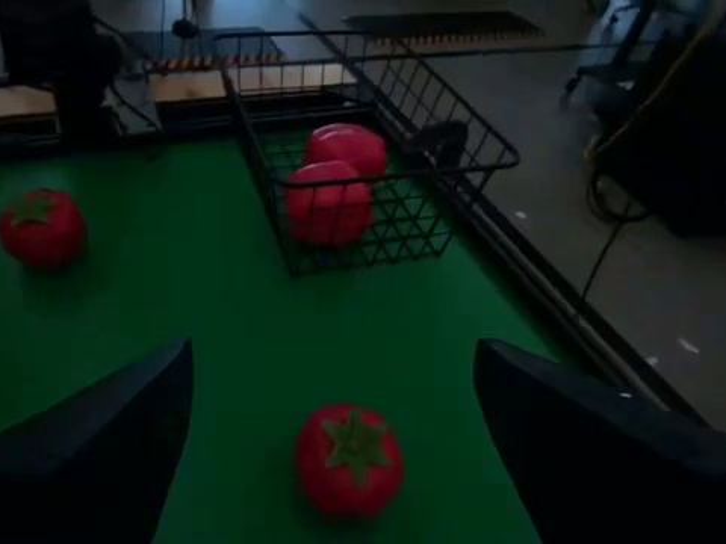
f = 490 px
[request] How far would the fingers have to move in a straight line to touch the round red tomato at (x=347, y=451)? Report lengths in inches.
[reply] ~7.7in
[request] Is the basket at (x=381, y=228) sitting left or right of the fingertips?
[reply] right
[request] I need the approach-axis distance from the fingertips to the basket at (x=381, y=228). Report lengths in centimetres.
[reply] ~41.1cm
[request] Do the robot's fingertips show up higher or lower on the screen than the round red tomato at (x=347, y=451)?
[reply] higher
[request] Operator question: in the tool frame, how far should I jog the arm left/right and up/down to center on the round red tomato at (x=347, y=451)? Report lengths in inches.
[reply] 0.8in to the right / 5.5in down
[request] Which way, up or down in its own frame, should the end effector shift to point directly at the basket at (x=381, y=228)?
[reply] down
